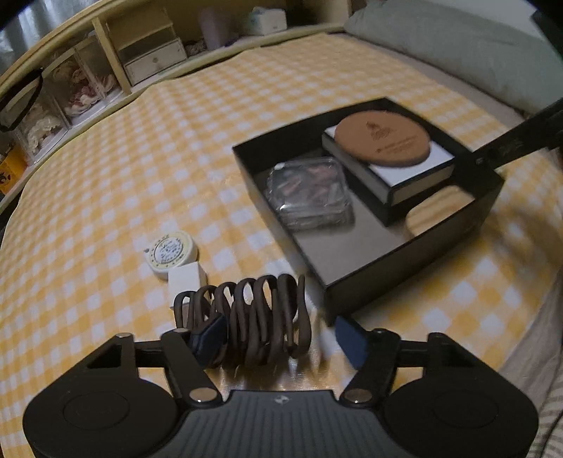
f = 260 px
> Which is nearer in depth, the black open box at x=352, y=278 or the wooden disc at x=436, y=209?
the black open box
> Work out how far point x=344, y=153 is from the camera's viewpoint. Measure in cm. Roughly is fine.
~24 cm
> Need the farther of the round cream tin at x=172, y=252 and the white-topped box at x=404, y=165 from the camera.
the round cream tin
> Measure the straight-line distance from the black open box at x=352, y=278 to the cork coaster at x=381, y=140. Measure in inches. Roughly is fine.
~6 in
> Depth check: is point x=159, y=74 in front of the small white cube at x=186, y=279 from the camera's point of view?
nope
